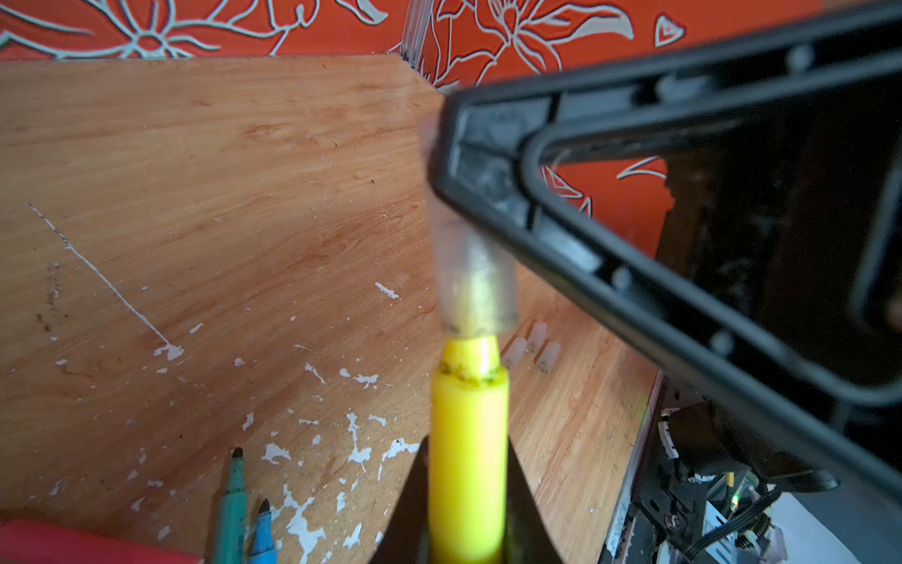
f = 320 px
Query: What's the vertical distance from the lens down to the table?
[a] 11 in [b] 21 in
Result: [a]
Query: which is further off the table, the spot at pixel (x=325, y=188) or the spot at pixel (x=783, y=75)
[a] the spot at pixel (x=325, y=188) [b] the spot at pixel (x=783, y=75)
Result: [b]
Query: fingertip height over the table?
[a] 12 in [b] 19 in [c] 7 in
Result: [c]
